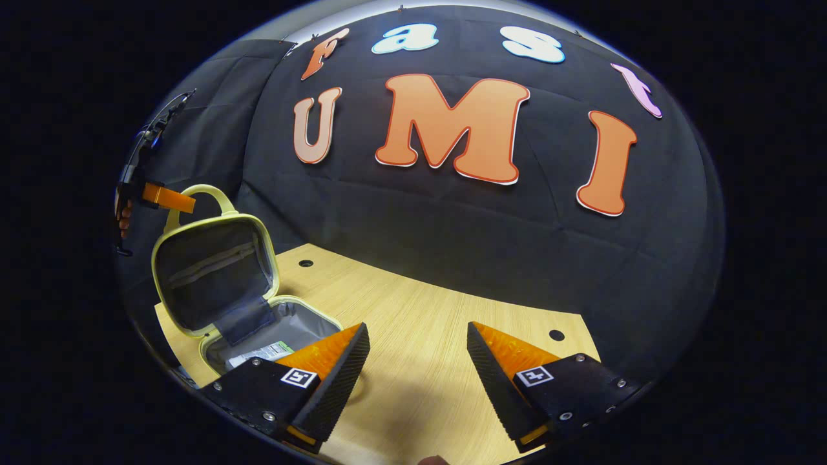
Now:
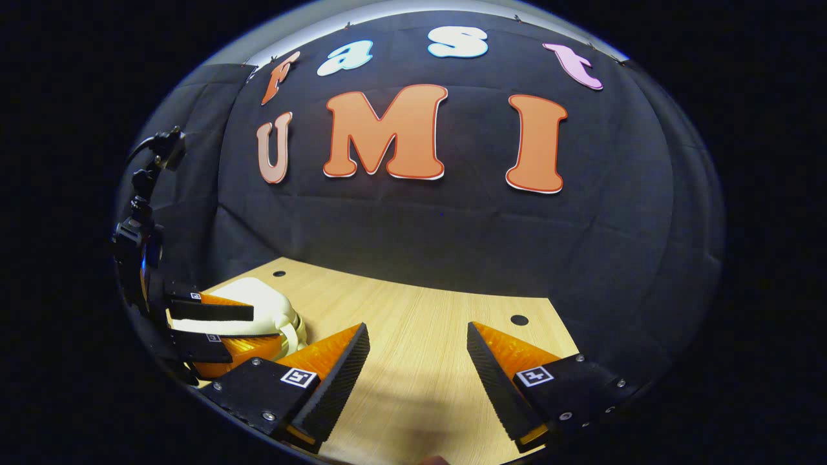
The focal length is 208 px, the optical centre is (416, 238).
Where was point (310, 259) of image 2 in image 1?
[342, 249]
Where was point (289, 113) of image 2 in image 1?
[338, 89]
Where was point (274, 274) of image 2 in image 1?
[300, 263]
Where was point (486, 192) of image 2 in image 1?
[555, 205]
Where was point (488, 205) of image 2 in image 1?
[554, 219]
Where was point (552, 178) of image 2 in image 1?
[617, 201]
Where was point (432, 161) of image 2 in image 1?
[507, 164]
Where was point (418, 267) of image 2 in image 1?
[467, 274]
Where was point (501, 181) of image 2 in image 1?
[571, 196]
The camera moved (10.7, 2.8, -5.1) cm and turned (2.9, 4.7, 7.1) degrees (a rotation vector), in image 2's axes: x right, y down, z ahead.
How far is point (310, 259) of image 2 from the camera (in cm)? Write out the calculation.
In image 1: (342, 249)
Lens distortion: too large to triangulate
Depth ~ 74.3 cm
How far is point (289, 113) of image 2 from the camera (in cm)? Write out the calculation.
In image 1: (338, 89)
Lens distortion: too large to triangulate
Depth ~ 52.6 cm
